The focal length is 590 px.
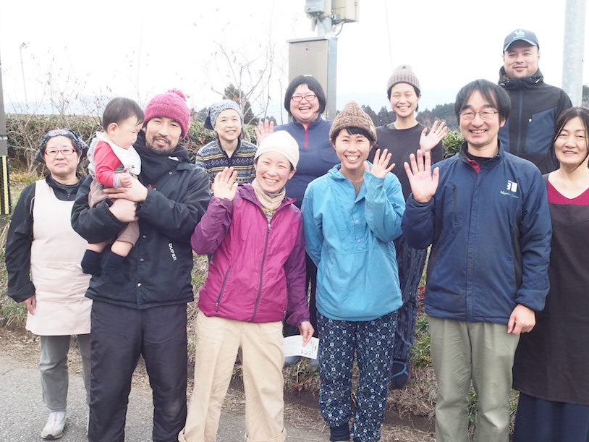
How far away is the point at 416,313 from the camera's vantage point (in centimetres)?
406

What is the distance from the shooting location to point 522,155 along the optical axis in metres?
3.80

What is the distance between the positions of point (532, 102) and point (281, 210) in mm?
1842

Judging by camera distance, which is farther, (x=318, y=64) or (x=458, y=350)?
(x=318, y=64)

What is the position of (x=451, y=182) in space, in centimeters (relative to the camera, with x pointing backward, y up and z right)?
(-303, 20, 82)

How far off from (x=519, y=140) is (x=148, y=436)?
305cm

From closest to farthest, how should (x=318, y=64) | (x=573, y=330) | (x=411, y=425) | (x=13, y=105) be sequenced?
(x=573, y=330) < (x=411, y=425) < (x=318, y=64) < (x=13, y=105)

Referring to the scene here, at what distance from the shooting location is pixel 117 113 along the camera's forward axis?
3120 millimetres

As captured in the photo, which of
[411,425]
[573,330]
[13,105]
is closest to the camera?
[573,330]

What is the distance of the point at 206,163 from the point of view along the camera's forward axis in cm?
433

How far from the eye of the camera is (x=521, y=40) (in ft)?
12.2

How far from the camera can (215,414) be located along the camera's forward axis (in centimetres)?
324

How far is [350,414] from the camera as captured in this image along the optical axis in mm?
3405

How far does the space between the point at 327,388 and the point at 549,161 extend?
80.2 inches

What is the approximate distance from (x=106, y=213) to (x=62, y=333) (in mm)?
1090

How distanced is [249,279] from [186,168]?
737 mm

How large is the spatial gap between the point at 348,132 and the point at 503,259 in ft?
3.54

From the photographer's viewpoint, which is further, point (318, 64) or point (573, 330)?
point (318, 64)

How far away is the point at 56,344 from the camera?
3.77 metres

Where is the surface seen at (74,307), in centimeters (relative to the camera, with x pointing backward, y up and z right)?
(-371, -54, -137)

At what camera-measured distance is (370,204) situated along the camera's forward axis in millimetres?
3071

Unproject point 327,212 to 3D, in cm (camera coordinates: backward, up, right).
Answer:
(-327, 5, 18)
